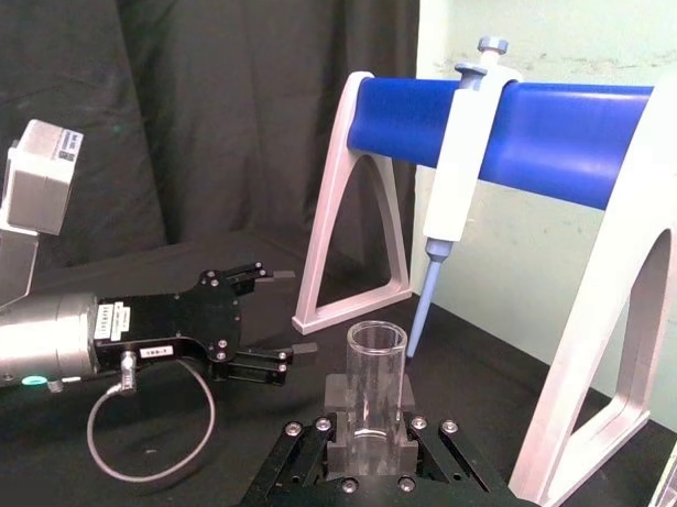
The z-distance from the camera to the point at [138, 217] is 667 millimetres.
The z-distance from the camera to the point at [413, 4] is 747 millimetres.
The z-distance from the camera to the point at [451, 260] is 903 millimetres.
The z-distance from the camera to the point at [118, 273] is 620 millimetres.
